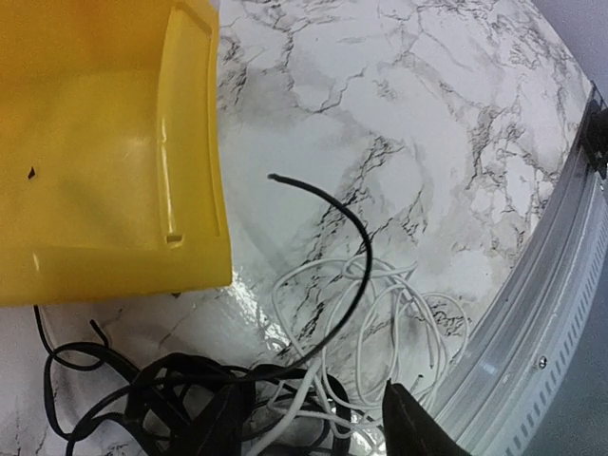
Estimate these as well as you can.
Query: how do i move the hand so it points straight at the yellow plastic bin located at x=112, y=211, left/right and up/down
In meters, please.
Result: 0.081 to the left; 0.048 up
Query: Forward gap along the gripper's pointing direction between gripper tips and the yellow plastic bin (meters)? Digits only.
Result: 0.044
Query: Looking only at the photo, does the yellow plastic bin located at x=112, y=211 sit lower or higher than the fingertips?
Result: higher
